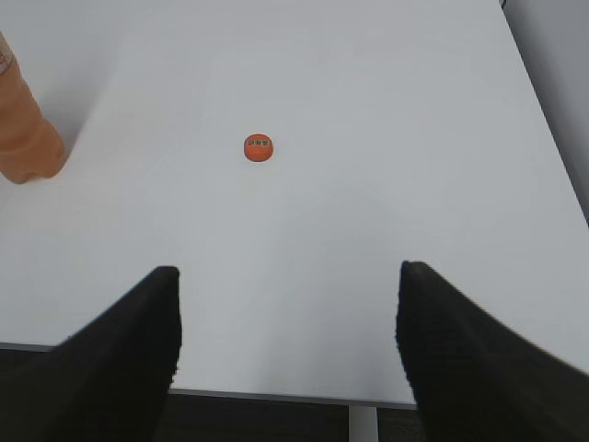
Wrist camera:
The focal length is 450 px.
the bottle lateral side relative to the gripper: Left.
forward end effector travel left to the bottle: 0.29m.
